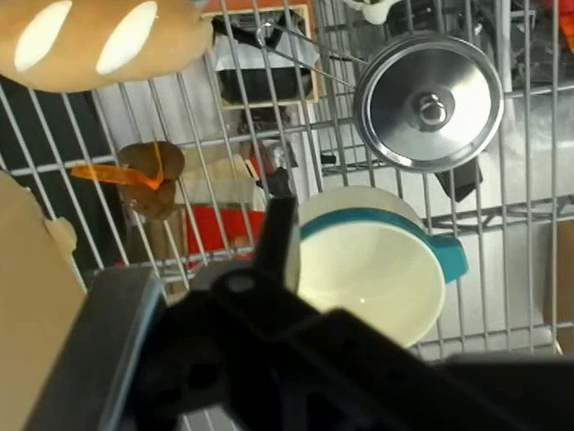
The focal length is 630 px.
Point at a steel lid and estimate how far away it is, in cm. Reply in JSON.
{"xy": [429, 96], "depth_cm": 40.8}
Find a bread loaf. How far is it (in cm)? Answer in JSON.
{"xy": [72, 38], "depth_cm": 35.6}
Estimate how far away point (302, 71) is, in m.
0.780
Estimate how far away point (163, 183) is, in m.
0.434
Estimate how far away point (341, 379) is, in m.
0.085
